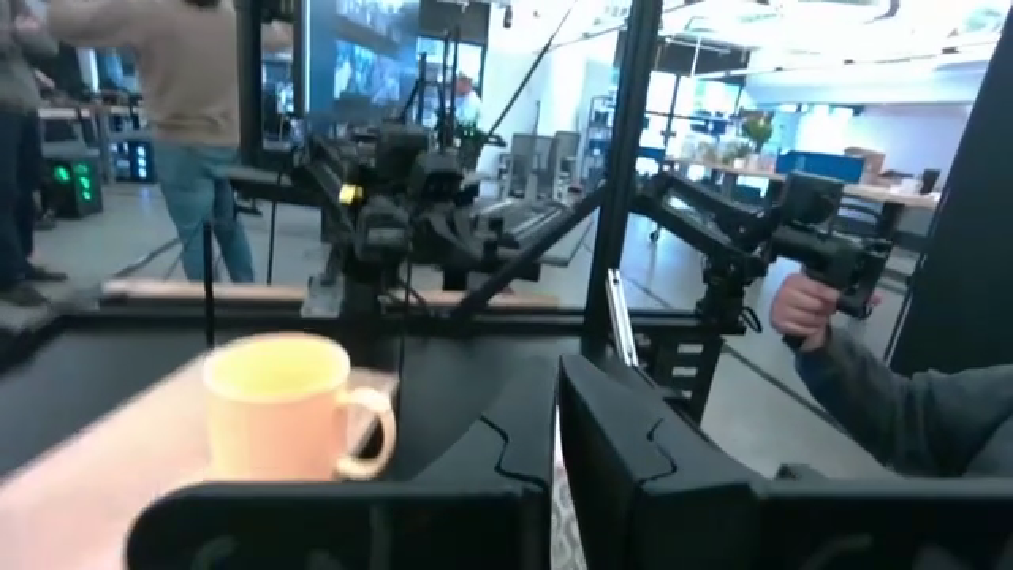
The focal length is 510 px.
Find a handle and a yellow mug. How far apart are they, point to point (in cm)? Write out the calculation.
Handle: pixel (356, 467), depth ≈ 33.7 cm
Yellow mug: pixel (279, 366), depth ≈ 34.7 cm
Gap across the image ≈ 8.6 cm
Depth gap = 34.7 - 33.7 = 1.0 cm
Distance = √(gap across the image² + depth gap²) = √(8.6² + 1.0²) = 8.7 cm
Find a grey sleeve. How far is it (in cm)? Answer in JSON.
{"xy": [923, 420], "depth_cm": 77.9}
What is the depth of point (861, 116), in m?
4.479
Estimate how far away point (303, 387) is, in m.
0.349
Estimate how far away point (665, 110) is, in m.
4.938
